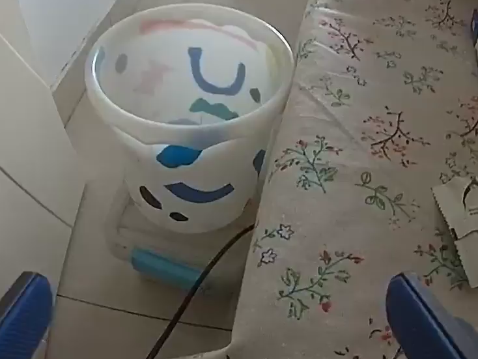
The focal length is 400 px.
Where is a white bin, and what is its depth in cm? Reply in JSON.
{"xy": [193, 84], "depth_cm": 47.2}
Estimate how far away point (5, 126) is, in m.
0.37
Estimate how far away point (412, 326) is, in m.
0.09
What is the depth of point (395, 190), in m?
0.24
